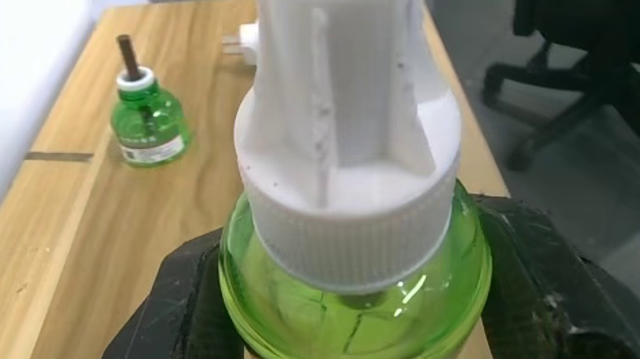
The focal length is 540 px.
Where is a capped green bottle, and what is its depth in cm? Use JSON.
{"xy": [350, 205], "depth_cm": 6.1}
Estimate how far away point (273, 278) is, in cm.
7.4
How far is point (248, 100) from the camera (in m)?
0.068
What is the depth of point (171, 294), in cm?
7.4
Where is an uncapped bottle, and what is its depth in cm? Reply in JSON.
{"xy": [148, 121], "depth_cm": 32.6}
